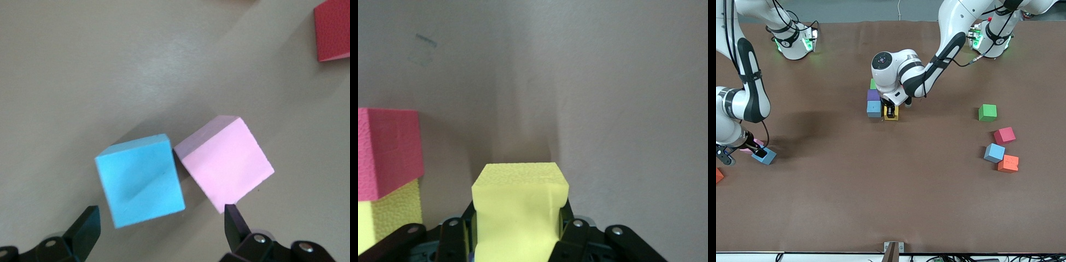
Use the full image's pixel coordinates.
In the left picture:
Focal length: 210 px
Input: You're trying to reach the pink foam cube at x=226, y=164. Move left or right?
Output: Right for the pink foam cube at x=226, y=164.
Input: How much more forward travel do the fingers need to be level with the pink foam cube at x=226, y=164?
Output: Around 0.012 metres forward.
